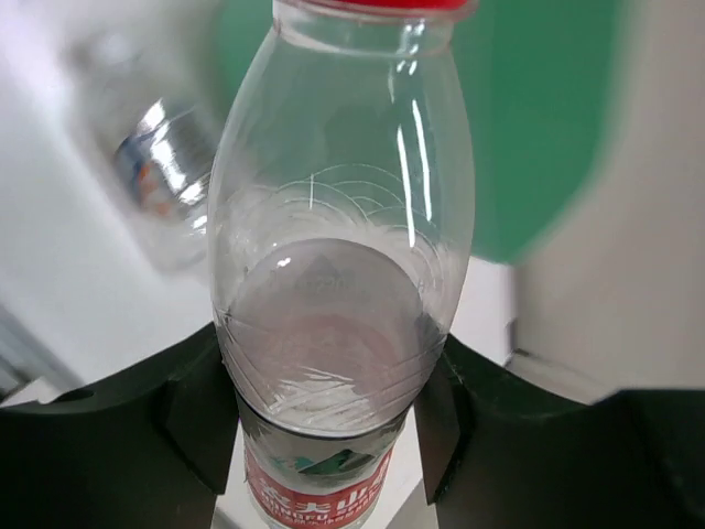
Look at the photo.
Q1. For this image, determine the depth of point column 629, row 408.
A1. 3.7 cm

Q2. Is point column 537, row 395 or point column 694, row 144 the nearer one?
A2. point column 537, row 395

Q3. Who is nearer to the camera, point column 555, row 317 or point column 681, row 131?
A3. point column 681, row 131

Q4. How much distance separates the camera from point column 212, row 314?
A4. 43.9 cm

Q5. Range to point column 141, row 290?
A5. 38.3 cm

